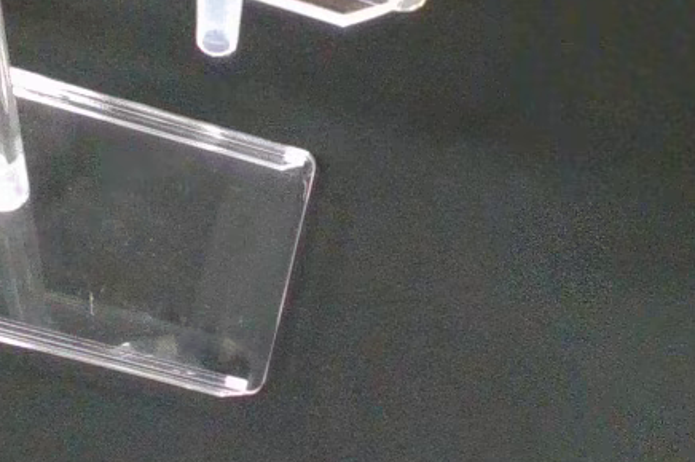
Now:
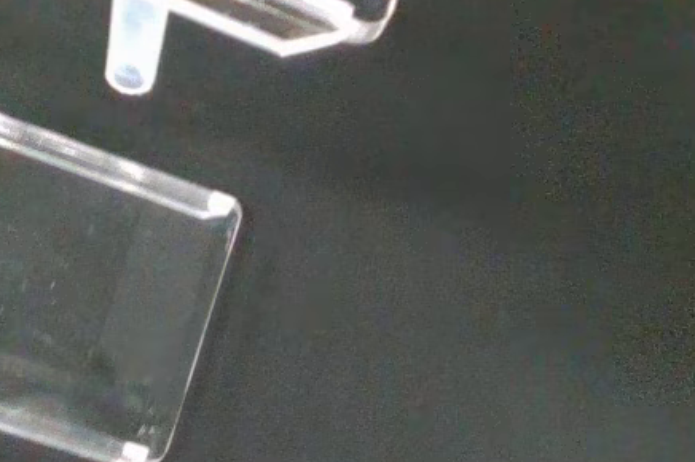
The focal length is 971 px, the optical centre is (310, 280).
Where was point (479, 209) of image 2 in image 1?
[543, 144]
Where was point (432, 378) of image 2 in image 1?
[504, 306]
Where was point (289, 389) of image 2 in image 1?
[369, 323]
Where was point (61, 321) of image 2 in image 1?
[161, 272]
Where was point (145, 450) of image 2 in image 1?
[244, 381]
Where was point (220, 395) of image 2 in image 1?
[307, 331]
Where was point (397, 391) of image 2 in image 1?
[471, 319]
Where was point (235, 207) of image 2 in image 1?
[309, 159]
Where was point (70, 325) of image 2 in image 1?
[169, 276]
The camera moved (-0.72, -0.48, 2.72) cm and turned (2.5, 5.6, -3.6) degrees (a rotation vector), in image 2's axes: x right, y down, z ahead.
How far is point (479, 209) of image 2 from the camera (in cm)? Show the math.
Match in image 1: (543, 144)
Lens distortion: small
With the camera's turn undone = (543, 144) rotated by (-2.5, -5.6, 3.6) degrees = (450, 201)
Shift in x = 450 - 479 = -29 px
Pixels from centre = 450 - 310 = 140 px
Depth = (focal length * move right - pixels from centre * move ahead) / shift = (971 * (-0.72) - 140 * 2.72) / (-29) = (-699.12 - 380.8) / (-29) = -1079.92 / (-29) = 37.2 cm
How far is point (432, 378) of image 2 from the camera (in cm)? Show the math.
Match in image 1: (504, 306)
Lens distortion: small
With the camera's turn undone = (504, 306) rotated by (-2.5, -5.6, 3.6) degrees = (404, 357)
Shift in x = 404 - 432 = -28 px
Pixels from centre = 404 - 310 = 94 px
Depth = (focal length * move right - pixels from centre * move ahead) / shift = (971 * (-0.72) - 94 * 2.72) / (-28) = (-699.12 - 255.68) / (-28) = -954.8 / (-28) = 34.1 cm
